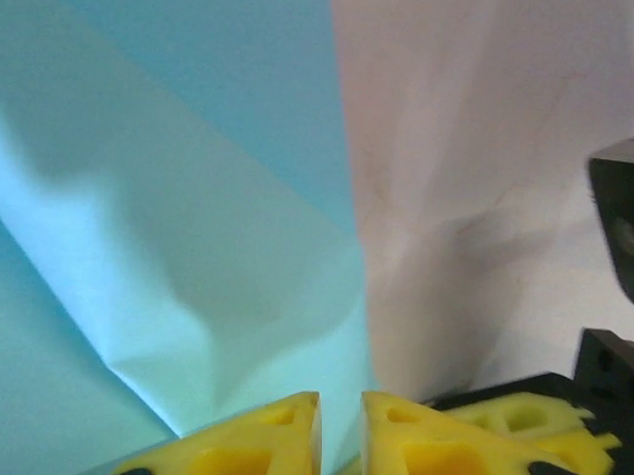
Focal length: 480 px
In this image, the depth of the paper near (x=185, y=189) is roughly 0.085 m.
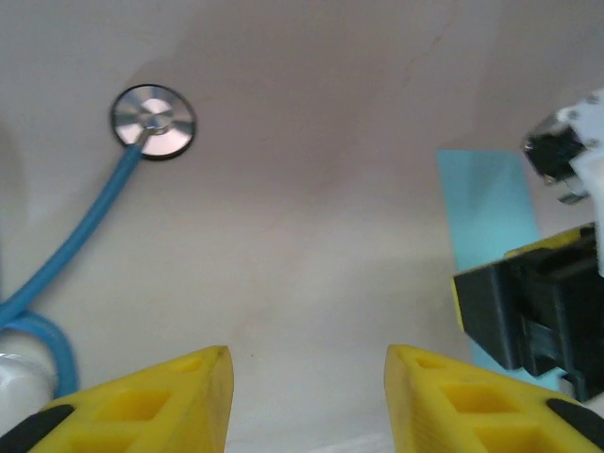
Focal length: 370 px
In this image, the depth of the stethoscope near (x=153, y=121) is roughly 0.207 m.
